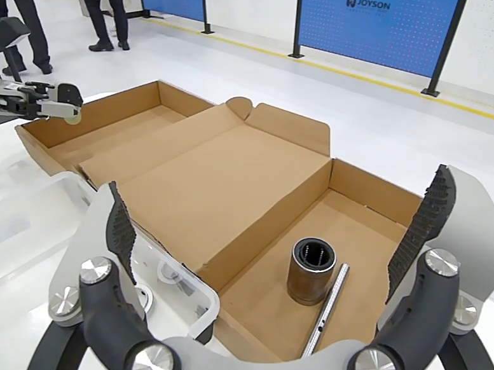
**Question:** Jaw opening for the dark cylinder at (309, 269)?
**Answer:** 4.7 cm.

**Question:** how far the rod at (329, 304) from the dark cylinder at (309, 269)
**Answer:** 6.6 cm.

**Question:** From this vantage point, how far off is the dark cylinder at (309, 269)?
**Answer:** 33.9 cm.

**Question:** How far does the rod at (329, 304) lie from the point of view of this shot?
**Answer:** 36.8 cm.

